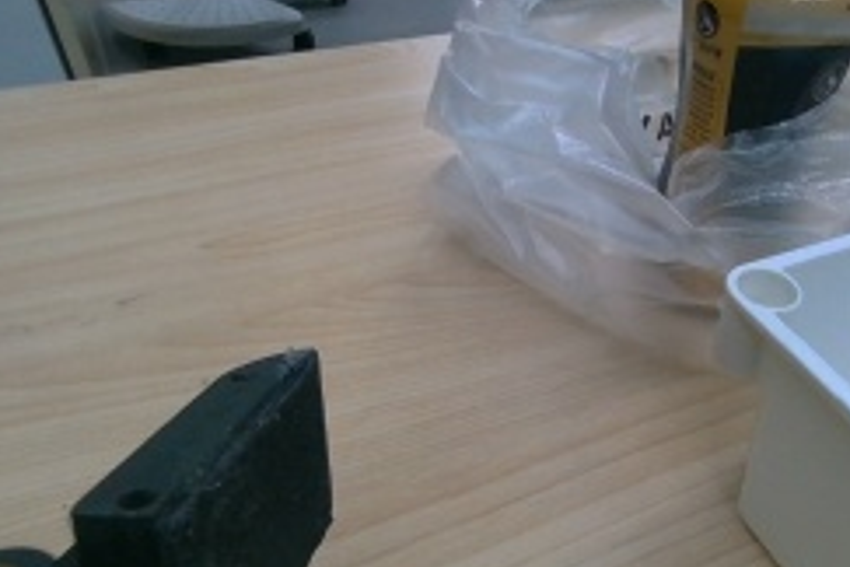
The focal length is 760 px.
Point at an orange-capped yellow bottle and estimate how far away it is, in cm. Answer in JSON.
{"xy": [774, 33], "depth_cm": 22.4}
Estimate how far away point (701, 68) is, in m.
0.246
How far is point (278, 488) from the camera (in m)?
0.082
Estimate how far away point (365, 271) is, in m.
0.310
